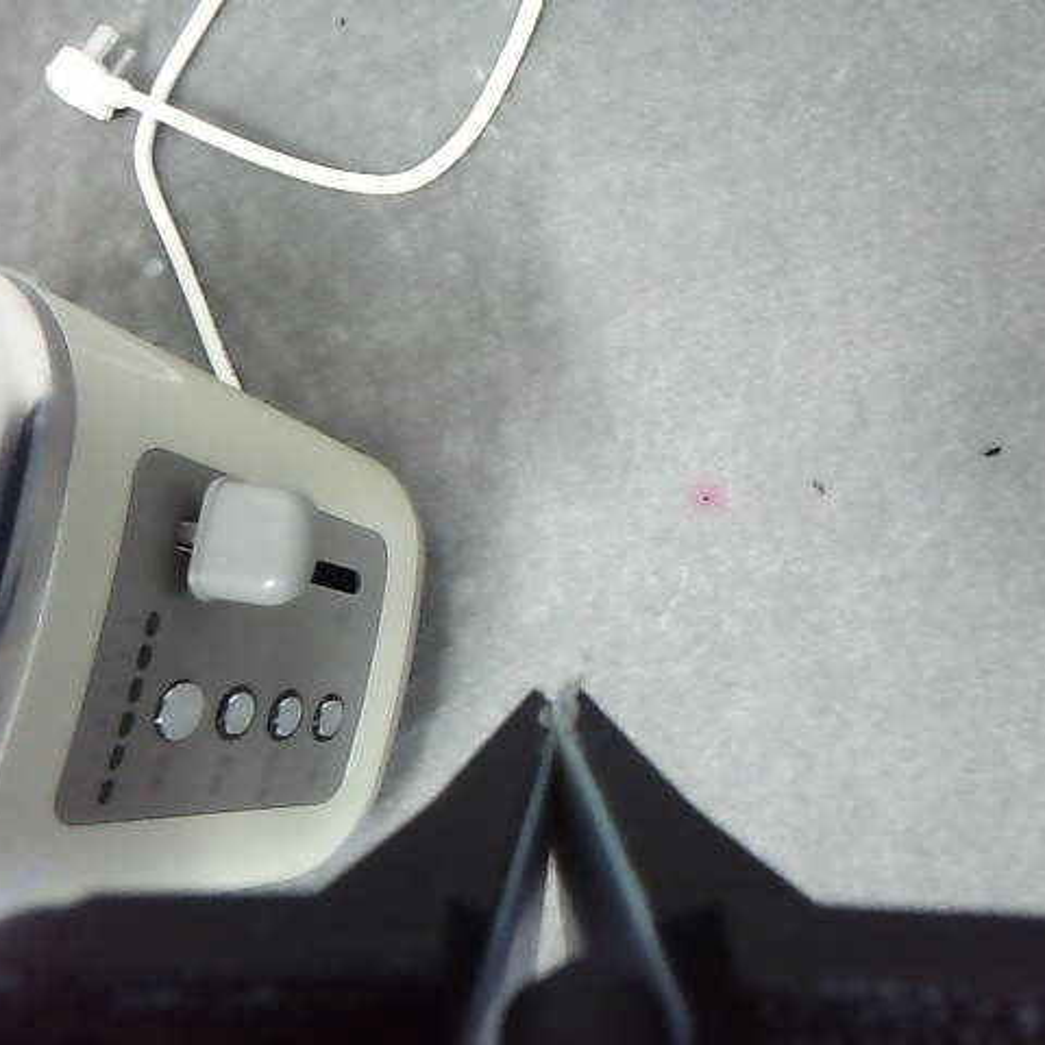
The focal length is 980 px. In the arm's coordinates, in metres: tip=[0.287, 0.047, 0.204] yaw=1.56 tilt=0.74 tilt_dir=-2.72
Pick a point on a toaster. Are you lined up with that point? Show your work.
Toaster: at (144, 588)
Going straight down, the gripper lands at: (790, 771)
Offset right in the picture ~ -0.119 m
Offset up in the picture ~ 0.035 m
Picture right, in the arm's axes = (cos(yaw), sin(yaw)) = (cos(1.56), sin(1.56)) = (0.011, 1.000)
Picture up, in the arm's axes = (-sin(yaw), cos(yaw)) = (-1.000, 0.011)
Move = offset right * picture right + offset up * picture up = -0.119 * (0.011, 1.000) + 0.035 * (-1.000, 0.011) = (-0.036, -0.119) m
Target = tip + move = (0.287, 0.047) + (-0.036, -0.119) = (0.251, -0.072) m
Length of the move = sqrt((-0.036)**2 + (-0.119)**2) = 0.124 m
Lined up (within 0.02 m)? 0.124 >= 0.02, so no
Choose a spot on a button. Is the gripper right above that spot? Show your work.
Button: at (181, 702)
Going straight down, the gripper lands at: (790, 771)
Offset right in the picture ~ -0.122 m
Offset up in the picture ~ 0.012 m
Picture right, in the arm's axes = (cos(yaw), sin(yaw)) = (cos(1.56), sin(1.56)) = (0.011, 1.000)
Picture up, in the arm's axes = (-sin(yaw), cos(yaw)) = (-1.000, 0.011)
Move = offset right * picture right + offset up * picture up = -0.122 * (0.011, 1.000) + 0.012 * (-1.000, 0.011) = (-0.013, -0.122) m
Target = tip + move = (0.287, 0.047) + (-0.013, -0.122) = (0.274, -0.075) m
Length of the move = sqrt((-0.013)**2 + (-0.122)**2) = 0.123 m
Lined up (within 0.02 m)? 0.123 >= 0.02, so no
